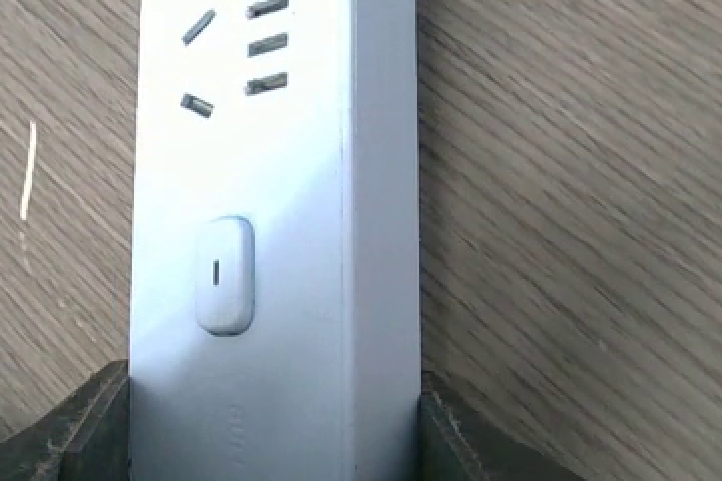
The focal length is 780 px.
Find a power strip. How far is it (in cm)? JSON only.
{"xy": [276, 224], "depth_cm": 12.1}
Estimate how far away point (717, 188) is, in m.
0.135
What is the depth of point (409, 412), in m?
0.126
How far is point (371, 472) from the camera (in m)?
0.116
